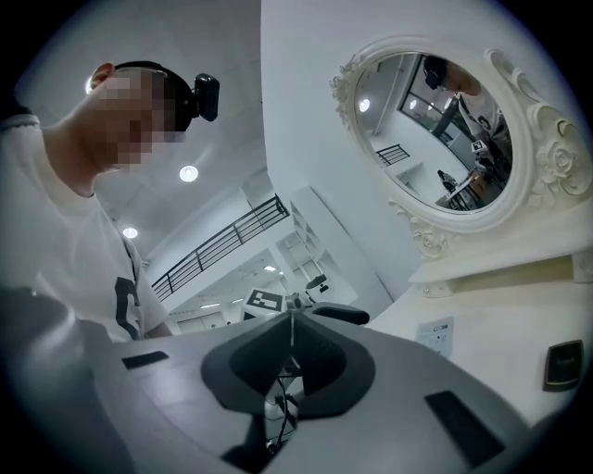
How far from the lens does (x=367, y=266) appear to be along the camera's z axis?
44.23 inches

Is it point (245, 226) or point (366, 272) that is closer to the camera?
point (366, 272)

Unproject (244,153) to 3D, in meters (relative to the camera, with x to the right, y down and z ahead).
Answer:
(-1.473, -2.701, 3.592)

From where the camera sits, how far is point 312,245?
1797 millimetres

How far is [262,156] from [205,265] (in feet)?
12.219

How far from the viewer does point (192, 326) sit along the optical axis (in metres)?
4.672

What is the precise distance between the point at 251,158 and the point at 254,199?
129.1cm

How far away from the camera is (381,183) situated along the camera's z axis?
51.5cm

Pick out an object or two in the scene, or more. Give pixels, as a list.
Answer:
- compact (564, 363)

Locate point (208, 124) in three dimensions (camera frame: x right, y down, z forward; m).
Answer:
(-2.087, -2.948, 2.495)

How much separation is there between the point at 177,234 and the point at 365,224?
5.622 metres

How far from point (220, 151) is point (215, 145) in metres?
0.224

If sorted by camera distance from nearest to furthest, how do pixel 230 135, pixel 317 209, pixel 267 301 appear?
pixel 267 301 < pixel 317 209 < pixel 230 135

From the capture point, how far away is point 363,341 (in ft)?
0.208

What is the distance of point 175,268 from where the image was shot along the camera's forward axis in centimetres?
367.4

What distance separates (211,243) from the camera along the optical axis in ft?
12.563

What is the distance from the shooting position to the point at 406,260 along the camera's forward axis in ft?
2.145
